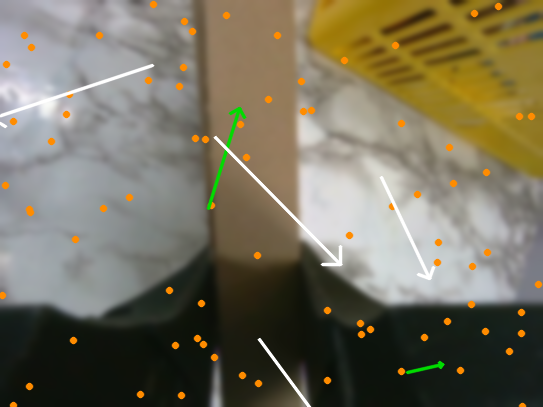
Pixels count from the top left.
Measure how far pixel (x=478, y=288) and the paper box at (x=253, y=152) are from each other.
43.6 cm
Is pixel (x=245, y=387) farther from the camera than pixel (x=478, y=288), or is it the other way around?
Pixel (x=478, y=288)
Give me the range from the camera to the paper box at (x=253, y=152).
10.6 cm
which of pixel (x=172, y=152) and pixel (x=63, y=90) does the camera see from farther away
Pixel (x=172, y=152)
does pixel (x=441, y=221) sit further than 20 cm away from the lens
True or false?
True
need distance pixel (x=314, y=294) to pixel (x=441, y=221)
33.2 cm
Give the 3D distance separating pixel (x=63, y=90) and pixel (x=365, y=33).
18.4 cm
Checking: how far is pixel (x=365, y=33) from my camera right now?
21.0 cm
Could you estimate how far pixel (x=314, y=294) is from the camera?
9.2 cm
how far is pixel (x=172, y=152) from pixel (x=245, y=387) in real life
15.3 cm
